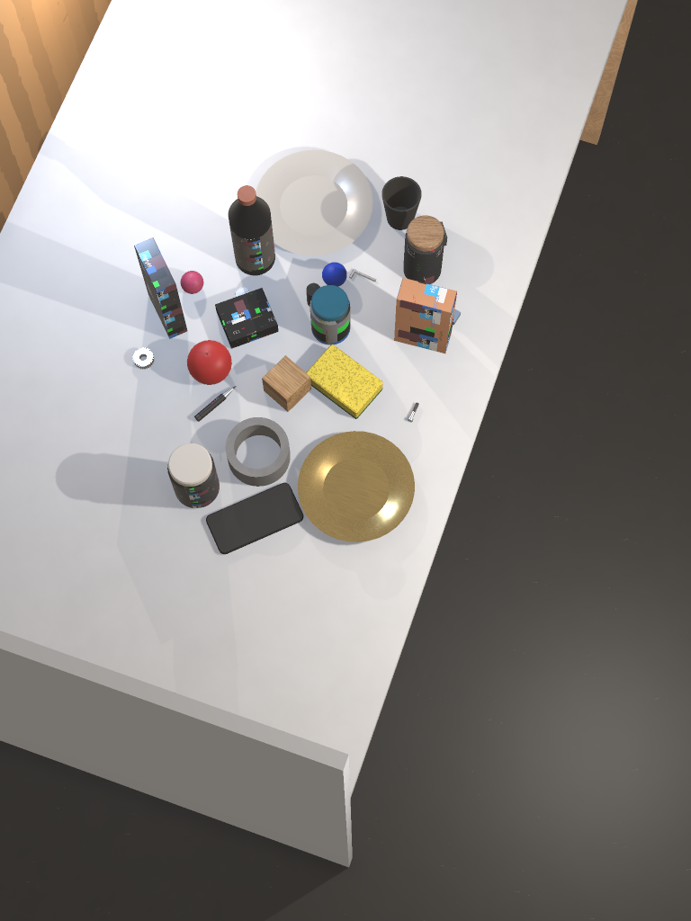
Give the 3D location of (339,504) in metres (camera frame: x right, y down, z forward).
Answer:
(-0.010, 0.071, 2.535)

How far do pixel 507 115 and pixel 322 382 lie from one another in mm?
622

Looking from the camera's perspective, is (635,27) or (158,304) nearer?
(158,304)

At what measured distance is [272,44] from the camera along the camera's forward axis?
283.3 cm

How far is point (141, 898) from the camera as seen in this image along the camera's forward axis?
9.915 feet

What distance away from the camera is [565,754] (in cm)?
310.9

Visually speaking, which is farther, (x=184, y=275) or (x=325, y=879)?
(x=325, y=879)

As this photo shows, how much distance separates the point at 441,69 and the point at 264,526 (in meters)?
0.917

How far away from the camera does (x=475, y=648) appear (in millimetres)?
3182

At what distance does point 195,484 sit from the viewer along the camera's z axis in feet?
7.973

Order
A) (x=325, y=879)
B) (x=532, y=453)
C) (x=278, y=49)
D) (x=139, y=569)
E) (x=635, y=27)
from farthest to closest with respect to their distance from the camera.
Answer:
1. (x=635, y=27)
2. (x=532, y=453)
3. (x=325, y=879)
4. (x=278, y=49)
5. (x=139, y=569)

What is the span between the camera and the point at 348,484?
2546mm

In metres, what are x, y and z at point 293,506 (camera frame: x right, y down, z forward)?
(-0.084, 0.075, 2.530)

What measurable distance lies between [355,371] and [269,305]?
0.190 m

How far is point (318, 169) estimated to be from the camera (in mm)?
2737

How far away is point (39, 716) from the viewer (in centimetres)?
242.7

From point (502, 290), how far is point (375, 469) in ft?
1.288
